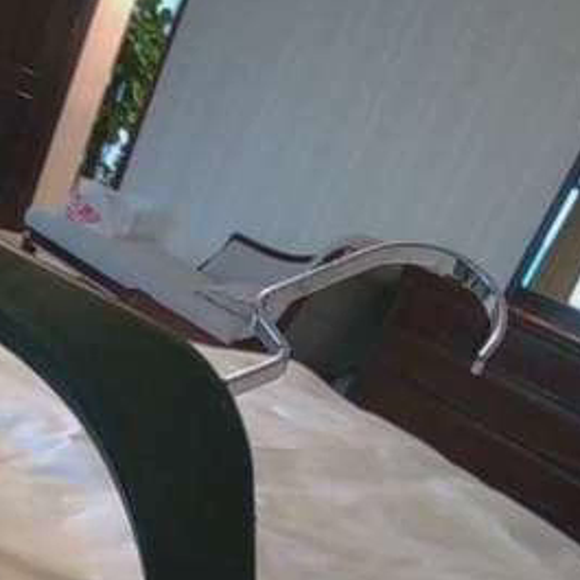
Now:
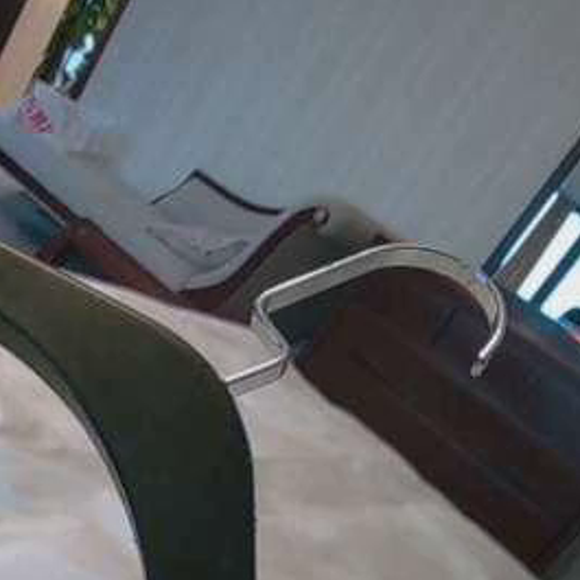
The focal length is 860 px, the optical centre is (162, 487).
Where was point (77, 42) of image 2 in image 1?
[112, 137]
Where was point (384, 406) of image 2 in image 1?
[436, 417]
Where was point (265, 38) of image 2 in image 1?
[281, 105]
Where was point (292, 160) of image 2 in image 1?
[321, 209]
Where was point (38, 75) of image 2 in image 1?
[81, 173]
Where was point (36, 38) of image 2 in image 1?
[75, 141]
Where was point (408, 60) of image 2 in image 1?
[413, 101]
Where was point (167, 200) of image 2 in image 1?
[212, 264]
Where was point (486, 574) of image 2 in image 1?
[507, 527]
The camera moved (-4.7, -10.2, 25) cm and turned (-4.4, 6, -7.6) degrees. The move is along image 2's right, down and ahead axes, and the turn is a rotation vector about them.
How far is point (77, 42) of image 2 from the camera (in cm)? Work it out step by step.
In image 1: (112, 137)
Lens distortion: small
Corrected for the turn = (112, 137) rotated by (4.4, -6, 7.6) degrees = (71, 44)
Parallax in x = 71 - 77 = -6 px, too small to triangulate
Depth by eye ≈ 540.4 cm
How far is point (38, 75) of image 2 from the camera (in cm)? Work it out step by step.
In image 1: (81, 173)
Lens distortion: small
Corrected for the turn = (81, 173) rotated by (4.4, -6, 7.6) degrees = (34, 77)
Parallax in x = 34 - 38 = -4 px, too small to triangulate
Depth by eye ≈ 531.9 cm
